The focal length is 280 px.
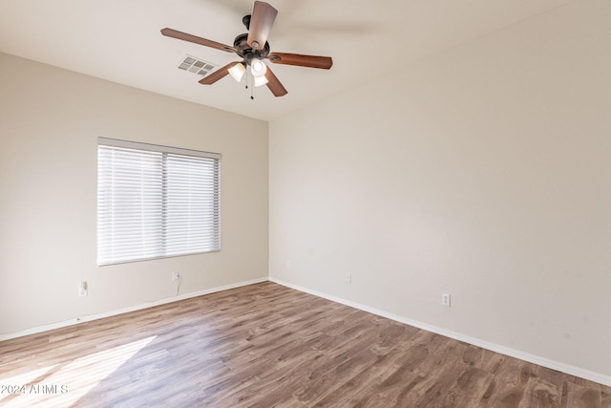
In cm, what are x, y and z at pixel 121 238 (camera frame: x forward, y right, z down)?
(347, -231, 43)

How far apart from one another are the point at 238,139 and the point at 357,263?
273cm

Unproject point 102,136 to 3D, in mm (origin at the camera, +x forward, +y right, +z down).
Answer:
(3309, -2431, -812)

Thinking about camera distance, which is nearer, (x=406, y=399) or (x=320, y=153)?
(x=406, y=399)

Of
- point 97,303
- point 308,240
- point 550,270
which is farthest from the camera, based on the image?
point 308,240

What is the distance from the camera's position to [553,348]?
2.19m

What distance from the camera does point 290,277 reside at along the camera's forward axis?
14.9ft

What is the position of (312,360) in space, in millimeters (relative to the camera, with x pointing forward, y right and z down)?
(2334, 61, 1324)

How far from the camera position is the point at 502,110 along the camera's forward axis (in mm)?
2436

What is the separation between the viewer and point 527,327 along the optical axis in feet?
7.57

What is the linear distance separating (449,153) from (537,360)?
1916mm

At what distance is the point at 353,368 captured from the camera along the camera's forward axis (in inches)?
87.4

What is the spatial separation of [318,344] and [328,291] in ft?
4.40

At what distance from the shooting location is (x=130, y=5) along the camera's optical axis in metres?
2.13

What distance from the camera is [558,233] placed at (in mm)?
2182

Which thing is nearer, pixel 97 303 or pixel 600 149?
pixel 600 149

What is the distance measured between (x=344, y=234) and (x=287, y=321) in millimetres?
1317

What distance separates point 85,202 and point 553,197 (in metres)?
4.63

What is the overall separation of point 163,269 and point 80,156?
5.58ft

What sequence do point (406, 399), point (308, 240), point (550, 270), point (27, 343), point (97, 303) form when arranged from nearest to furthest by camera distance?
point (406, 399) → point (550, 270) → point (27, 343) → point (97, 303) → point (308, 240)

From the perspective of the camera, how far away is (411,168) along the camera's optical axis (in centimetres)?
305

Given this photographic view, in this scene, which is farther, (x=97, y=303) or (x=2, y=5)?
(x=97, y=303)

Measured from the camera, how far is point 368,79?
3404mm
